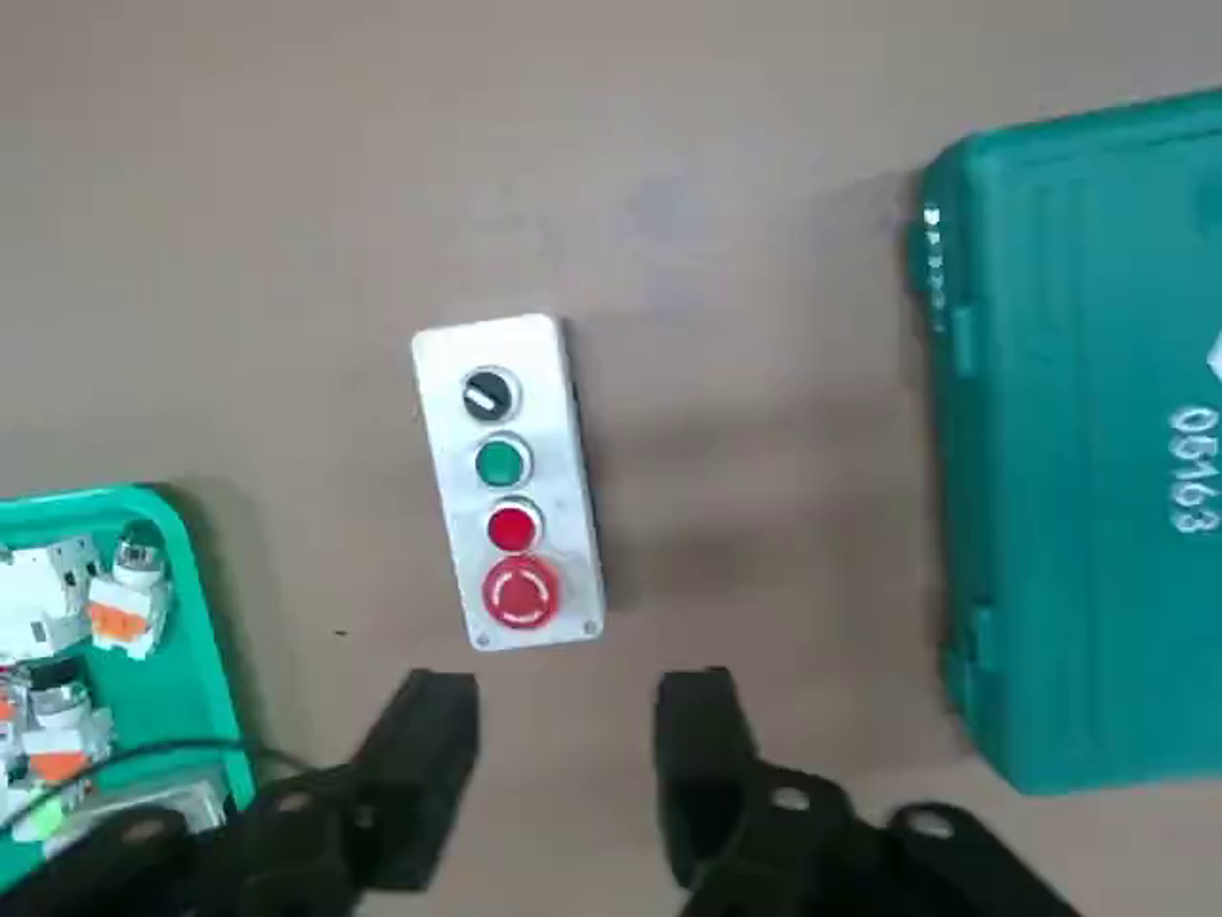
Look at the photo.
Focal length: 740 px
Can you tell me if the red emergency stop button located at (520, 587) is narrow enough for a gripper that opens to 9 cm? yep
In camera-relative terms, what left/right, up/down and forward/back movement carries the green button located at (499, 459) to the position of the red emergency stop button located at (520, 587)? Answer in centimetres. right 0.9 cm, down 6.4 cm, forward 0.8 cm
